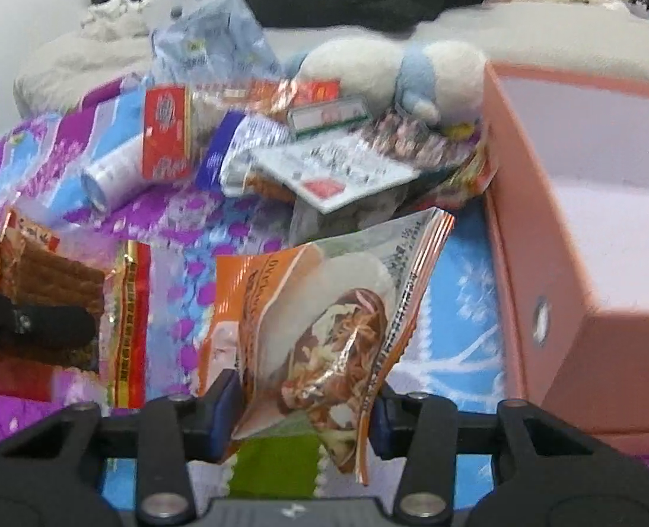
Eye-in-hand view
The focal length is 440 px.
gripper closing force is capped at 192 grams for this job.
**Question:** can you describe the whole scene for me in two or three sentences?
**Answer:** a black two-jaw gripper at the bottom has an orange and clear packet between its fingers. behind it, a pile of assorted packets sits on a blue and purple patterned cloth, with an open pink box on the right. a white and light blue plush toy rests at the back on a pale, soft-looking surface.

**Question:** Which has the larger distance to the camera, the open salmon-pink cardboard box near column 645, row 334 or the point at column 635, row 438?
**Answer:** the point at column 635, row 438

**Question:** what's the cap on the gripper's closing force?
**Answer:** the closing force is capped at 192 grams.

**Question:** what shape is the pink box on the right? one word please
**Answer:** rectangular

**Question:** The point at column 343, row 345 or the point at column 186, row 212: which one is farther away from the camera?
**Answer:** the point at column 186, row 212

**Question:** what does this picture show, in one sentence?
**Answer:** a black gripper is holding an orange and clear snack packet above a colourful cloth, with more packets and a pink box around it.

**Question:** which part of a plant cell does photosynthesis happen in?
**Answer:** the chloroplasts

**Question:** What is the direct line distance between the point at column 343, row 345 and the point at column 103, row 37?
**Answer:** approx. 99.6 cm

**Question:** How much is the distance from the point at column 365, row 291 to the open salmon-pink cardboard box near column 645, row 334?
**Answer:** approx. 11.3 cm

